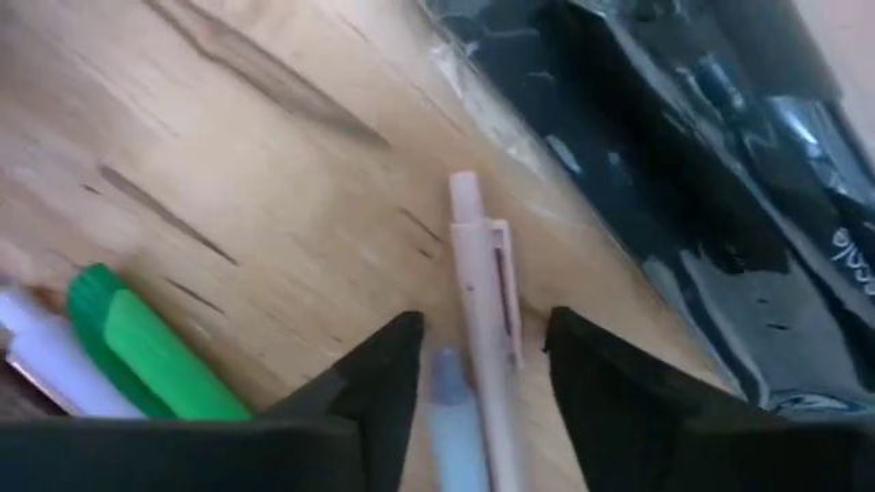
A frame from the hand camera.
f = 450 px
Q1. Suppose the dark plastic packet at pixel (676, 96) is to be moved into the light-blue pen at pixel (454, 414)'s column of the photo. Is the needed shift toward the right?
A1. no

Q2. After a 180-degree roll of the camera about its lens axis, is the green pen at pixel (116, 323) pictured to the left or right of the light-blue pen at pixel (454, 414)?
A2. right

Q3. If this image were shown on a transparent display and viewed from its front, is the green pen at pixel (116, 323) to the left or right of the dark plastic packet at pixel (676, 96)?
A3. left

